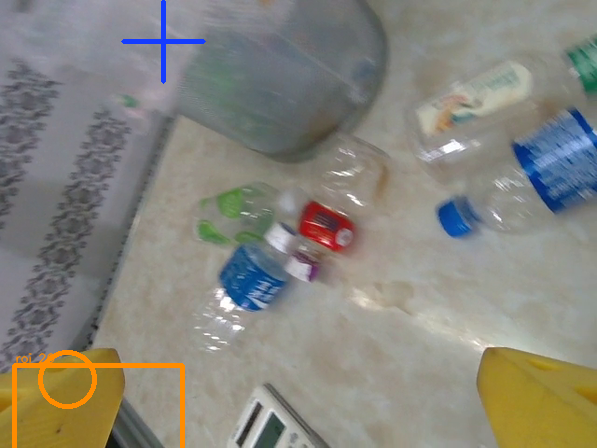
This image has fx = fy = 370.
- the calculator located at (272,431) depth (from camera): 35.1 cm
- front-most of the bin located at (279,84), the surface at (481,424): the surface at (481,424)
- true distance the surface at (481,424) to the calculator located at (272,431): 18.9 cm
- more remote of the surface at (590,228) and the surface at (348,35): the surface at (348,35)
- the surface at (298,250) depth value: 36.2 cm
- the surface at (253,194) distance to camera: 40.8 cm
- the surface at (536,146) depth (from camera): 23.5 cm
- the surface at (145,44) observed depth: 23.8 cm
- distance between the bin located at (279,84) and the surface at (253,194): 12.6 cm
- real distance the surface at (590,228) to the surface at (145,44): 32.5 cm
